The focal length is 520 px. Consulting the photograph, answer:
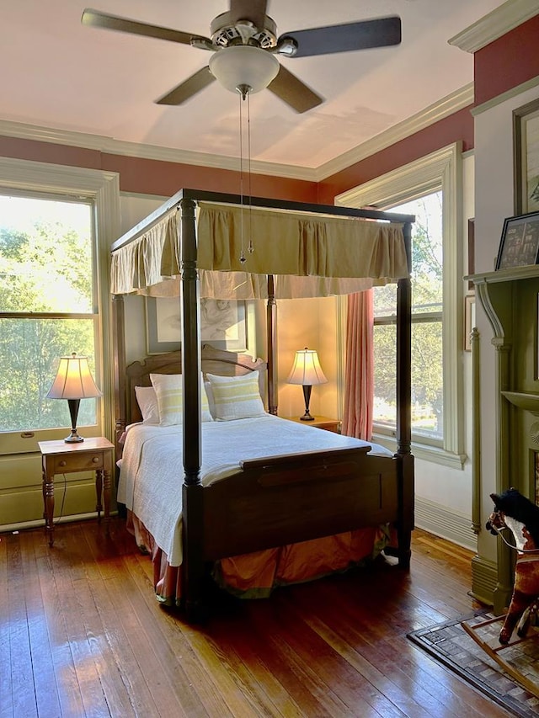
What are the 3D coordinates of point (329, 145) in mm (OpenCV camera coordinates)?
(512, -1819, 4465)

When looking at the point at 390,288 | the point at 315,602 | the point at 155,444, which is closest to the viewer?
the point at 315,602

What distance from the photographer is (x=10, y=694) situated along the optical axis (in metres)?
2.12

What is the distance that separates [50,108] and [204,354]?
218cm

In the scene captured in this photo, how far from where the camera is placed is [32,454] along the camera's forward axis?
13.4 ft

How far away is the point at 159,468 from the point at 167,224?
1.46 meters

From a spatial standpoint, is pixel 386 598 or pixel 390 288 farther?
pixel 390 288

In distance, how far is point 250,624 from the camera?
2.62 meters

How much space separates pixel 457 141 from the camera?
11.7 ft

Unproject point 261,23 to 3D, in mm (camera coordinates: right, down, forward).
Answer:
(-32, -1338, 2096)

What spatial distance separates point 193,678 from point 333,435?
1839 mm

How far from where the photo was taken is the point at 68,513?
4184 mm

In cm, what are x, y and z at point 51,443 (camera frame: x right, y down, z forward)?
(-164, 63, 395)

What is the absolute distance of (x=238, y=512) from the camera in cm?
276

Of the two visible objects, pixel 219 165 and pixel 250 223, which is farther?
pixel 219 165

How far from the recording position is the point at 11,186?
3986mm

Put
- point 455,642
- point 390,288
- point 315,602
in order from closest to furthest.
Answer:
point 455,642 → point 315,602 → point 390,288

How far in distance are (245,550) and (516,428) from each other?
1534 mm

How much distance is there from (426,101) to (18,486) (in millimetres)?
4095

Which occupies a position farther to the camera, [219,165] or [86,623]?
[219,165]

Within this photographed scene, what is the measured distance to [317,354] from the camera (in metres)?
5.07

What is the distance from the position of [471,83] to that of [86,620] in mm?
3869

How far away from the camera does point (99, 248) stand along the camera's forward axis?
4.28 metres
